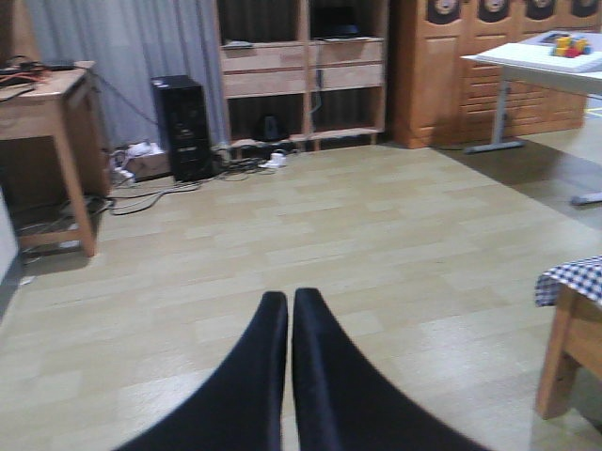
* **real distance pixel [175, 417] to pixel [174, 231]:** 7.5 feet
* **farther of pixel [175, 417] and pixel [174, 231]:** pixel [174, 231]
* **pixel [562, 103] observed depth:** 11.9 feet
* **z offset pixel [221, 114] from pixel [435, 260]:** 5.0 feet
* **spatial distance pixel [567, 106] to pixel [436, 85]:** 4.0 feet
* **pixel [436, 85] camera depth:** 10.7 feet
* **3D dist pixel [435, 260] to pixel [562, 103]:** 8.1 feet
